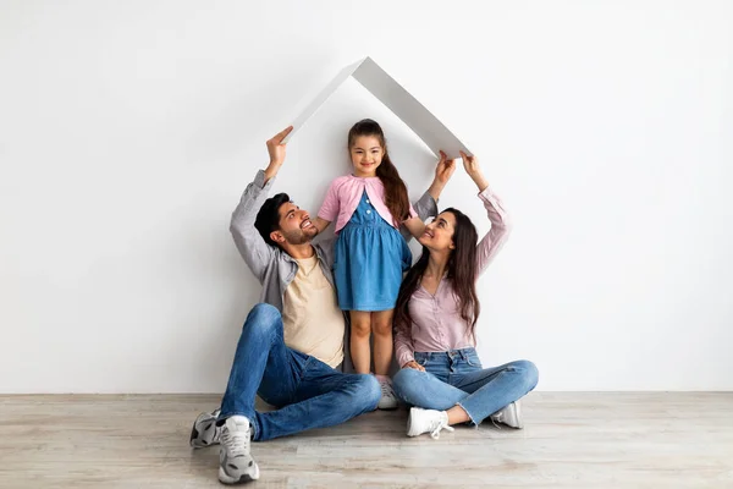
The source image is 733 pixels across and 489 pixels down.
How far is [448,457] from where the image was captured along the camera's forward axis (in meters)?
1.77

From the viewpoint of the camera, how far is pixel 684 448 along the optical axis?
6.14 ft

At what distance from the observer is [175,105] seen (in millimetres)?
2363

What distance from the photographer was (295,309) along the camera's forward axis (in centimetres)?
226

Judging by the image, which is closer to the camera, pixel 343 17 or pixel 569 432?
pixel 569 432

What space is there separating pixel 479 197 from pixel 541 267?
1.39 ft

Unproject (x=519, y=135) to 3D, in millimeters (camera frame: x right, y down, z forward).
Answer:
(549, -391, 2418)

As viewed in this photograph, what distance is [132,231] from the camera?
238 centimetres

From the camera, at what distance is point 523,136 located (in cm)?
242

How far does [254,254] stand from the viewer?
221 centimetres

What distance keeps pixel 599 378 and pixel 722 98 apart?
110 cm

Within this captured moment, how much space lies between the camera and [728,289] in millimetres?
2488

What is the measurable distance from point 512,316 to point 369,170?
745mm

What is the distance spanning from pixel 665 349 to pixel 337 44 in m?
1.62

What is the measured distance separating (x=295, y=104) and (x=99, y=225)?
809 mm

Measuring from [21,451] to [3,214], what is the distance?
0.94 metres

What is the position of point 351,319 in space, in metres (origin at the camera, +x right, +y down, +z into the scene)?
(-0.05, 0.26, 2.30)

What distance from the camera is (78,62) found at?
235cm

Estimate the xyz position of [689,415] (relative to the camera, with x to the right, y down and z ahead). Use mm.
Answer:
(1047, 552, 2189)

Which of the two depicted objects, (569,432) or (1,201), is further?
(1,201)
